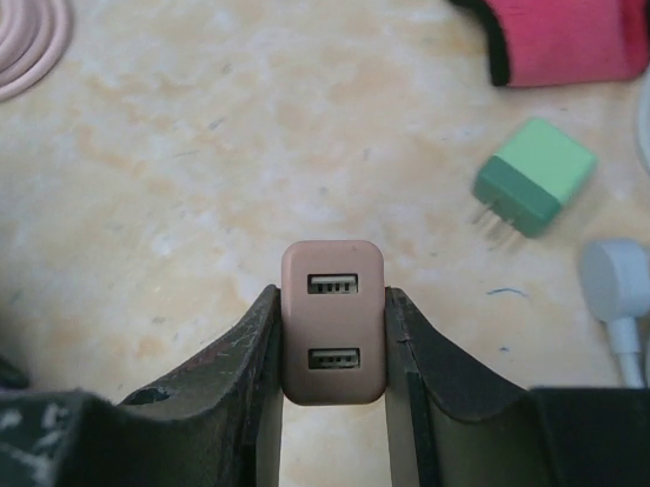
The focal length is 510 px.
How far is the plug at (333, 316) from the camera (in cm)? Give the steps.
Real size ≈ 3.9 cm
Opposite edges: (333, 241), (333, 404)
Size in pixels = 404 − 241 = 163 px
Depth = focal length × real size / size in pixels = 510 × 3.9 / 163 = 12.2 cm
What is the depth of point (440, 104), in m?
0.29
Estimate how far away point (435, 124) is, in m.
0.28
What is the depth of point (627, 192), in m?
0.26
